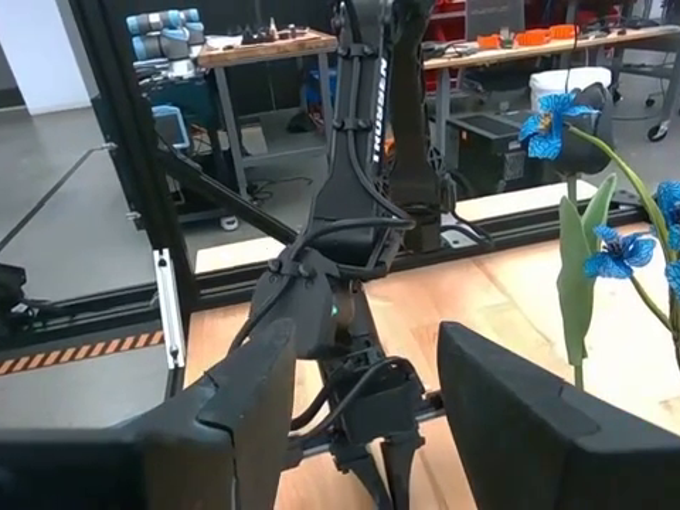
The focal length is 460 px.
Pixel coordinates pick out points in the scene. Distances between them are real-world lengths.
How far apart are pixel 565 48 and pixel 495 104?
0.543 metres

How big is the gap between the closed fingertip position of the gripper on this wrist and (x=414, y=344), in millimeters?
455

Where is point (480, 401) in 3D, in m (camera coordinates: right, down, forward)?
(0.025, 0.026, 0.083)

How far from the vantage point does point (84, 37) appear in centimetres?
45.9

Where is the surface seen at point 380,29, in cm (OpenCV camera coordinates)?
(3.3, -18.6, 37.7)

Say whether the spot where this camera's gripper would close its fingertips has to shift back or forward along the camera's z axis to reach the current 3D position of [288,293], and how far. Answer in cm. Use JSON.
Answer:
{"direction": "forward", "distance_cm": 20.7}

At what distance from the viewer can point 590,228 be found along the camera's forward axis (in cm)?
25.1

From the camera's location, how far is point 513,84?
3323mm

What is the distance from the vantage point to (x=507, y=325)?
565 millimetres

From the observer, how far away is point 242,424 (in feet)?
0.196

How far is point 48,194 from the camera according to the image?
11.582 ft

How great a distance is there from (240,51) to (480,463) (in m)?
2.648

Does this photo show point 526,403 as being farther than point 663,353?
No

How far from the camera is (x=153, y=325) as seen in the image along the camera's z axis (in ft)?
2.058

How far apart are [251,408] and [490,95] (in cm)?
368.3

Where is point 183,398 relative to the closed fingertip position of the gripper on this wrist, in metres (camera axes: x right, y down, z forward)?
(-0.030, 0.002, -0.045)

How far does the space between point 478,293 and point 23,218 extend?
358.8 centimetres

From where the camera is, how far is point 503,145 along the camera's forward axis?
2228 millimetres

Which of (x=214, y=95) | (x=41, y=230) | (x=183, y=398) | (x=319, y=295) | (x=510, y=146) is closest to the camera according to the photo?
(x=183, y=398)

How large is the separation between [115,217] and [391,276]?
2.978 metres

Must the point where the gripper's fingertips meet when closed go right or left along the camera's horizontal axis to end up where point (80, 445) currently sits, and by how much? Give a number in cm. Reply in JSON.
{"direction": "left", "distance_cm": 2.7}

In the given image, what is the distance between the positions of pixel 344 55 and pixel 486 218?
0.470 m

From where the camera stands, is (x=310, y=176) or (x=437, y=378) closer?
(x=437, y=378)

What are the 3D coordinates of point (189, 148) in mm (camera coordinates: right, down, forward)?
(-851, -601, 2543)

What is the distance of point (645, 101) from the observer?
401.8 centimetres

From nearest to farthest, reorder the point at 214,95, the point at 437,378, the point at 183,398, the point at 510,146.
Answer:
the point at 183,398 < the point at 437,378 < the point at 510,146 < the point at 214,95

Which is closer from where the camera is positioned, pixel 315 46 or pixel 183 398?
pixel 183 398
